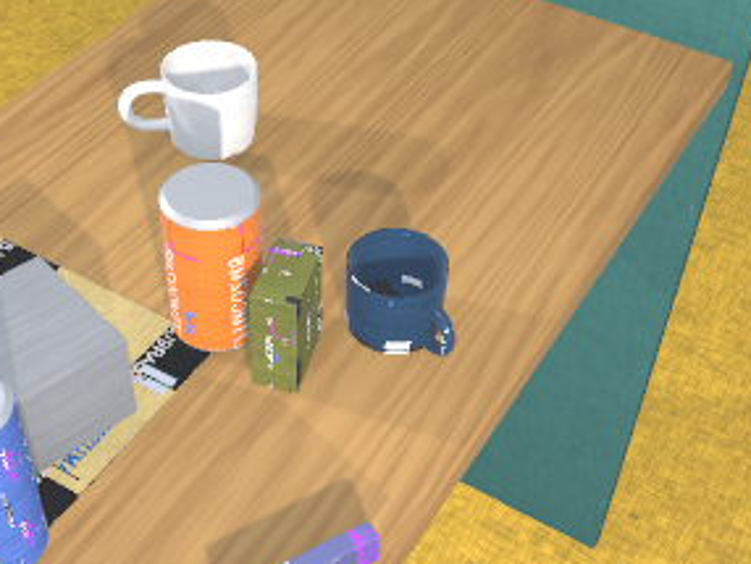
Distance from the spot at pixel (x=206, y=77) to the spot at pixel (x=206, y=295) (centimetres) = 29cm
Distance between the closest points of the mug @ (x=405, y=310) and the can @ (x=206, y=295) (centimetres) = 6cm
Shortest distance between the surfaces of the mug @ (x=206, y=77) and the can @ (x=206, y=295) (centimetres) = 15cm
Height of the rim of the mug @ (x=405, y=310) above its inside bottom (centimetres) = 5cm
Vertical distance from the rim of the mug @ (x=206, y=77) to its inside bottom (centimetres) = 6cm
